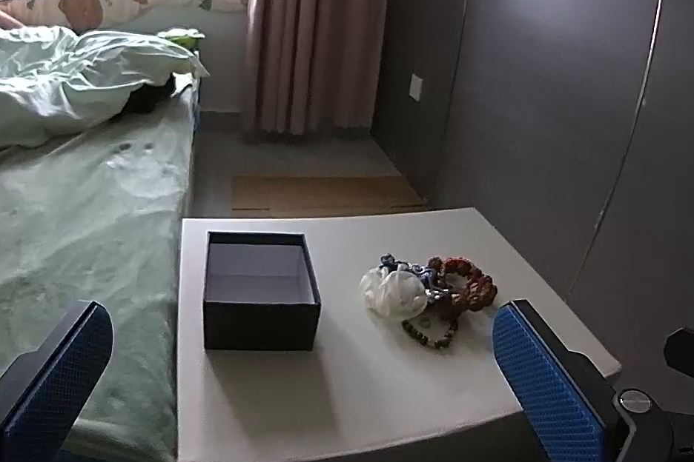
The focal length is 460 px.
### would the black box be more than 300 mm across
No.

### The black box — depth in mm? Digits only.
411

